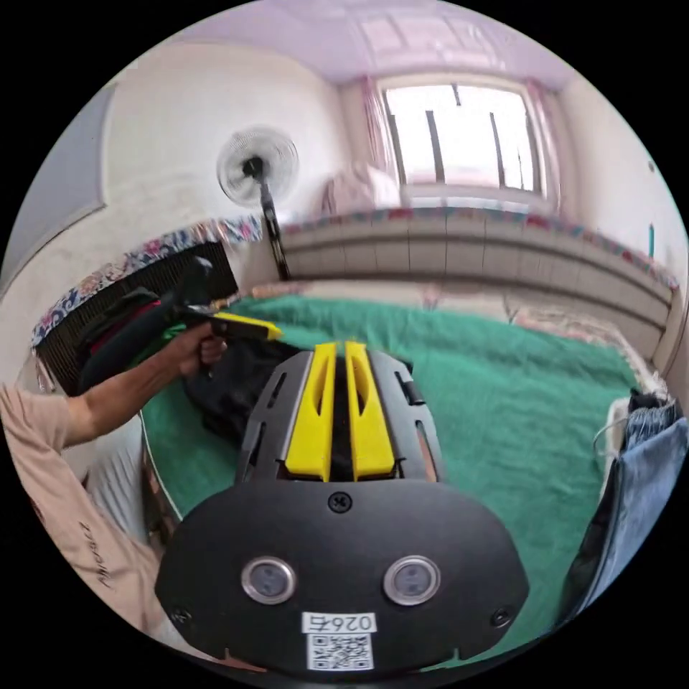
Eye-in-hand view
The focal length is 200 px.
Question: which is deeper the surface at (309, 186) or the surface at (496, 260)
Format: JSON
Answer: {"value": "surface at (309, 186)"}

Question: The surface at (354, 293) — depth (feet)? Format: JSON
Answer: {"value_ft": 4}

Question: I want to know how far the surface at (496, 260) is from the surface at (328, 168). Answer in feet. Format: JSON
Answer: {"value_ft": 10}

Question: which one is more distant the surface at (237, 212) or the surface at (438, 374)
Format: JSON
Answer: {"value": "surface at (237, 212)"}

